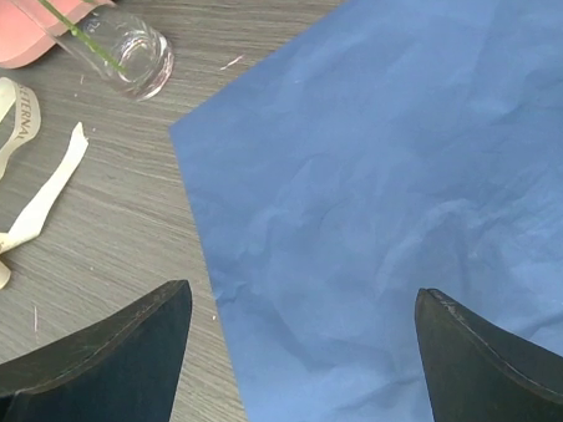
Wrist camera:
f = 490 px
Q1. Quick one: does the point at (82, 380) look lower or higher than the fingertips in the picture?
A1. lower

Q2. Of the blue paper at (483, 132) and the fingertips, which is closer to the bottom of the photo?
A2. the fingertips

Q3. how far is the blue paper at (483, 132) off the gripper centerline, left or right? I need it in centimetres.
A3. right 11.2 cm

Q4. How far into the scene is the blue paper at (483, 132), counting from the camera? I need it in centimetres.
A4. 30.8 cm

